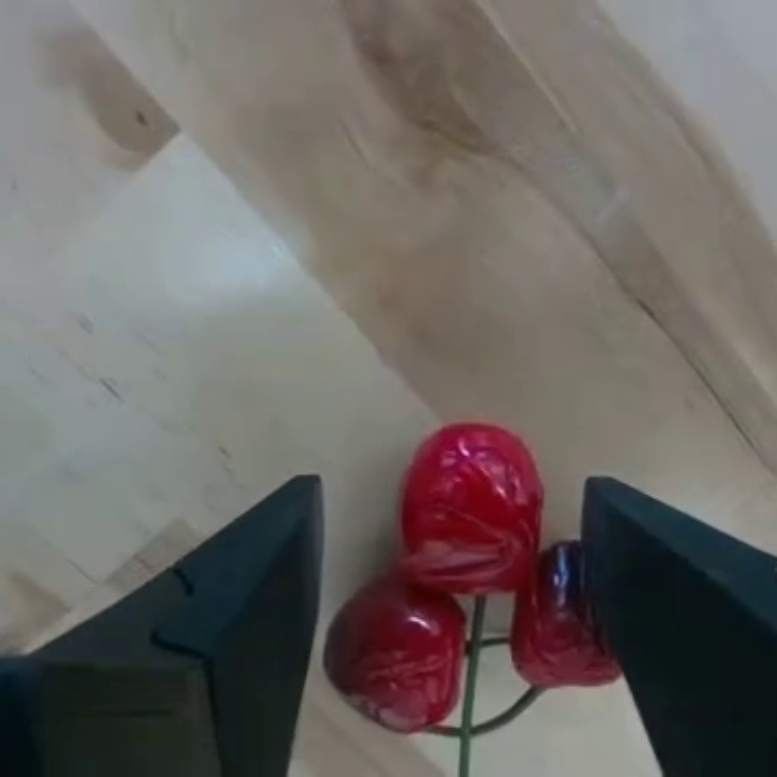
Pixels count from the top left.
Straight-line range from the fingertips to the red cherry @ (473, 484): 4 millimeters.
